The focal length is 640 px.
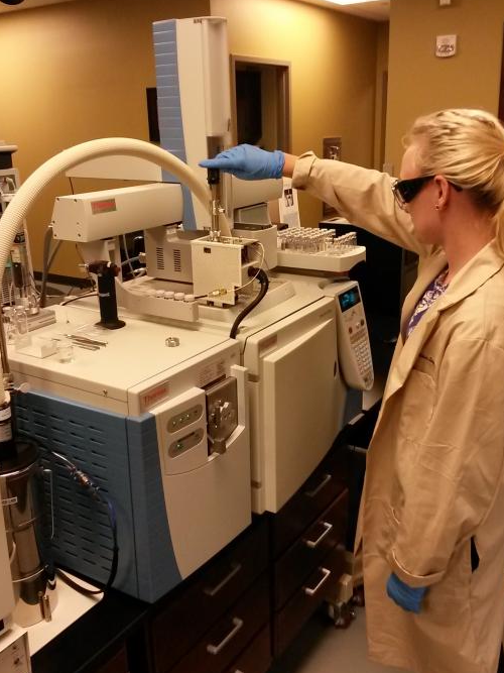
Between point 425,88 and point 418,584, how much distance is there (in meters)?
3.68

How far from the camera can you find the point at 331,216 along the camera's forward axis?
6949 millimetres

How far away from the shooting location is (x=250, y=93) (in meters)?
5.76

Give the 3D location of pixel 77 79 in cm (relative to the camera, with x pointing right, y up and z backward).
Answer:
(-154, 226, -552)

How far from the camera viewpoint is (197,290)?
5.06 ft

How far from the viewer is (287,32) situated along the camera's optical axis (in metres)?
5.60

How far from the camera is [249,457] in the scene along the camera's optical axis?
1.44 meters

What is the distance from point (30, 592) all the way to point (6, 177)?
4.18ft

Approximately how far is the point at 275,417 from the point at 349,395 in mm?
502

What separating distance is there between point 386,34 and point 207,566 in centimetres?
719

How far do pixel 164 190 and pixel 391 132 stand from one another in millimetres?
3208

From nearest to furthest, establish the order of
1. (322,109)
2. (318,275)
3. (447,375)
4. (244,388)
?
(447,375), (244,388), (318,275), (322,109)

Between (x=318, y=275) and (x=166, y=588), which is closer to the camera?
(x=166, y=588)

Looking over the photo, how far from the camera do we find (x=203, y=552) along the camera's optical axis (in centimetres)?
134

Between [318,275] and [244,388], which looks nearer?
[244,388]

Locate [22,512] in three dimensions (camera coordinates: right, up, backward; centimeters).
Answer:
(-41, -31, -115)

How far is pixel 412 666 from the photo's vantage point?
151cm

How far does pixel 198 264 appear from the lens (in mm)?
1522

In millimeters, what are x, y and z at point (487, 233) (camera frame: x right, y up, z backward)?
(462, 202, -1246)

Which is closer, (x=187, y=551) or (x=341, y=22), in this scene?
(x=187, y=551)

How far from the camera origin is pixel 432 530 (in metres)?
1.22

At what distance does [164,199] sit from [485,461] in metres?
0.93

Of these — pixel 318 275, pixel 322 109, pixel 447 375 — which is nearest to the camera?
pixel 447 375
